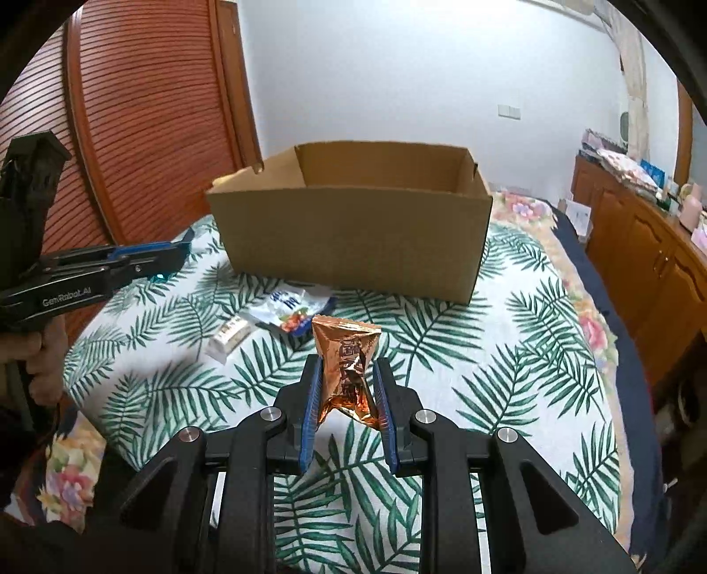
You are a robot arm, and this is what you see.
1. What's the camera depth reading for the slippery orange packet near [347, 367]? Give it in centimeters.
11.8 cm
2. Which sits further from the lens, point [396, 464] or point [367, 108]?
point [367, 108]
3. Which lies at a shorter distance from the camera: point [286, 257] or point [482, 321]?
point [482, 321]
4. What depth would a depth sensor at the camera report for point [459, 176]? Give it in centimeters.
38.5 cm
